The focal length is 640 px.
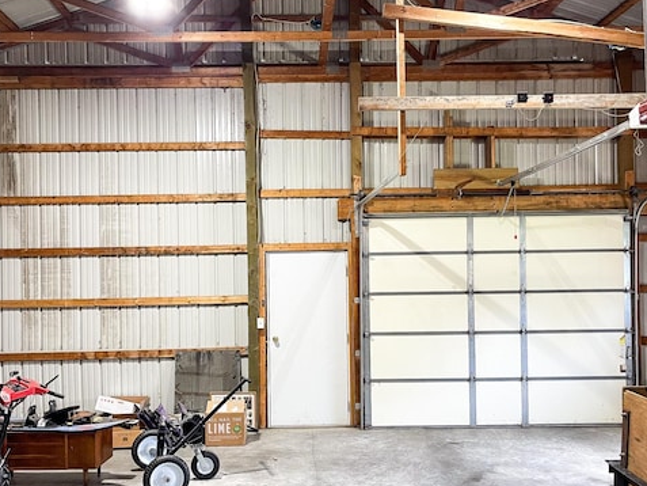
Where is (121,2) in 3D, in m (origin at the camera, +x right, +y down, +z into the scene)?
(-2.80, -3.33, 9.02)

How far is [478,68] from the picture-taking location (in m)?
9.39

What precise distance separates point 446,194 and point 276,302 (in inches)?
111

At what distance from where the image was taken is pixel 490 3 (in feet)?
30.5

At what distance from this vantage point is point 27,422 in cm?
623

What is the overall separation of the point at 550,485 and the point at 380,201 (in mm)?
4277

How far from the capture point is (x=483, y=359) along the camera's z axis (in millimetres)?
8919

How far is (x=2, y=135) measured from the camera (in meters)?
9.01

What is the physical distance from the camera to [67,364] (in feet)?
29.0

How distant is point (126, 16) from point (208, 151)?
206 cm

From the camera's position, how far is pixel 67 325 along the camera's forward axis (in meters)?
8.88

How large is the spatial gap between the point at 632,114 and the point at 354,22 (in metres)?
5.53

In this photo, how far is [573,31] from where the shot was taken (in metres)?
5.78

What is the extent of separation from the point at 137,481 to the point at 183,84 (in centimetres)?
537

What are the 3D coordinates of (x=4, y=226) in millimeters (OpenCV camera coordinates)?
(-4455, -235, 8917)

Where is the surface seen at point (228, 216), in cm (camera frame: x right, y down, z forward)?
(-135, -37, 911)

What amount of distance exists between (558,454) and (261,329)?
407cm

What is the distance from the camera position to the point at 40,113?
906cm
